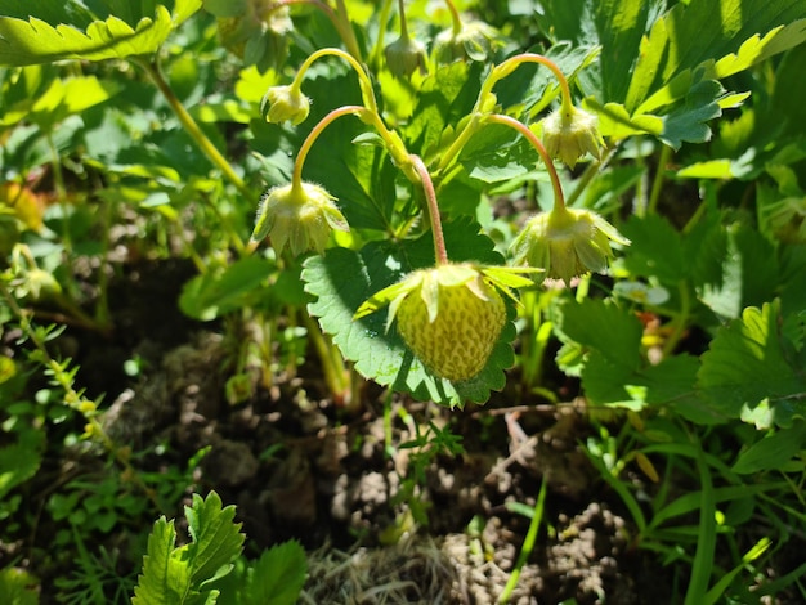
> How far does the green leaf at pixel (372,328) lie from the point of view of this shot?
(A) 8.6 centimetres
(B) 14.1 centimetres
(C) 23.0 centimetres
C
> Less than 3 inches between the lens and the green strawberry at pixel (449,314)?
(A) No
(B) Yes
A
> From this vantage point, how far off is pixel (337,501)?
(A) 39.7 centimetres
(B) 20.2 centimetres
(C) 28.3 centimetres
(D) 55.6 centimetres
C
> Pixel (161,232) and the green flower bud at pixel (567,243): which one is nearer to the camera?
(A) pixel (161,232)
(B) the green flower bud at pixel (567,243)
B
